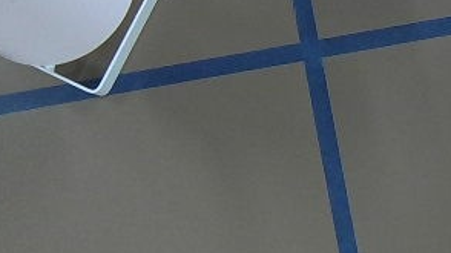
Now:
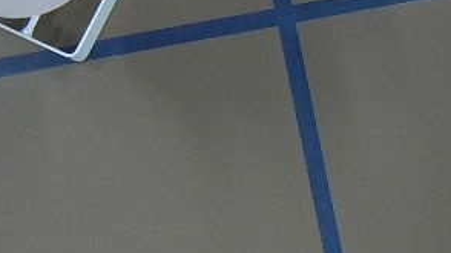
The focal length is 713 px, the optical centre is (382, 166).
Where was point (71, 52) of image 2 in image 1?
[94, 87]
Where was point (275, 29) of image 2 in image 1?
[300, 65]
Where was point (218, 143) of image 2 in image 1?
[241, 180]
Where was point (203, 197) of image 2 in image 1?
[225, 234]
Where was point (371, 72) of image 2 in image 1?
[398, 110]
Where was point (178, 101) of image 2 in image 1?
[201, 137]
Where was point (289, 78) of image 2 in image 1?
[314, 115]
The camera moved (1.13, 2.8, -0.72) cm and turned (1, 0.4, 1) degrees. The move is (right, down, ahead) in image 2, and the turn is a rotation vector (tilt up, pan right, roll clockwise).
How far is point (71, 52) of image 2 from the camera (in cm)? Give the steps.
In image 1: (94, 87)
Lens distortion: small
Without the rotation = (94, 87) rotated by (-1, -0.4, -1) degrees = (87, 104)
Parallax in y = 104 − 52 = 52 px
Pixels from centre = 104 − 166 = -62 px
Depth = (focal length × move down − pixels from centre × move ahead) ÷ parallax = (713 × 2.8 − (-62) × (-0.72)) ÷ 52 = (1996.4 − 44.64) ÷ 52 = 1951.76 ÷ 52 = 37.5 cm
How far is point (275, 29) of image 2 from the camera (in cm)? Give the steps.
In image 1: (300, 65)
Lens distortion: small
Without the rotation = (300, 65) rotated by (-1, -0.4, -1) degrees = (294, 79)
Parallax in y = 79 − 29 = 50 px
Pixels from centre = 79 − 166 = -87 px
Depth = (focal length × move down − pixels from centre × move ahead) ÷ parallax = (713 × 2.8 − (-87) × (-0.72)) ÷ 50 = (1996.4 − 62.64) ÷ 50 = 1933.76 ÷ 50 = 38.7 cm
